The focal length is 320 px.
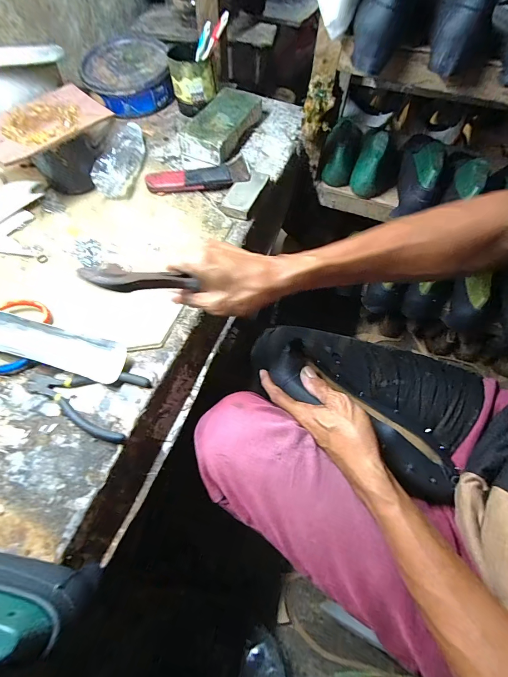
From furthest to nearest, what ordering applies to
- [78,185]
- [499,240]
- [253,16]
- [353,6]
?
1. [253,16]
2. [78,185]
3. [353,6]
4. [499,240]

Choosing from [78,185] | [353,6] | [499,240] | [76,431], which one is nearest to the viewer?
[499,240]

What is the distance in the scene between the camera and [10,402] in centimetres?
38.7

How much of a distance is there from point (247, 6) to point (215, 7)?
0.339 metres

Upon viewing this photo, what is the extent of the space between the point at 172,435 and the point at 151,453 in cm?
3.3

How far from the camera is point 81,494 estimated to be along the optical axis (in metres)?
0.336

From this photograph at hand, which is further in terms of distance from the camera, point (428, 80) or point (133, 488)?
point (428, 80)

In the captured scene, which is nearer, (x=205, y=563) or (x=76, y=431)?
(x=76, y=431)

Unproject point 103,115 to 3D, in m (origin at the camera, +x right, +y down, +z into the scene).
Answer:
(-0.235, -0.347, 0.499)

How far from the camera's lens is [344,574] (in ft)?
1.050

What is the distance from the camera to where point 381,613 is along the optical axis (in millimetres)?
314

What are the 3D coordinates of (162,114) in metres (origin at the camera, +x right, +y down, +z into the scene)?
(-0.191, -0.465, 0.665)

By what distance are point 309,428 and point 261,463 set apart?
0.246 ft

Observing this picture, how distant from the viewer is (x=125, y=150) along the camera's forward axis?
0.567m

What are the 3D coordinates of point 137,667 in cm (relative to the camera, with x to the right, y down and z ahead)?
(-24.5, 69.1, 67.2)

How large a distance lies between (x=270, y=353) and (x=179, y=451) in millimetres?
688

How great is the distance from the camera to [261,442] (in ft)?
1.187

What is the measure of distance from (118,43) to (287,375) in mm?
808

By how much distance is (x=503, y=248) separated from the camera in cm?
32.4

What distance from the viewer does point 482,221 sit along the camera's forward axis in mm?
312

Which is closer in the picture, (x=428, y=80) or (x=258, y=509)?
(x=258, y=509)

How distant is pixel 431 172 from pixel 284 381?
19.57 inches

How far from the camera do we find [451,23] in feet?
1.391
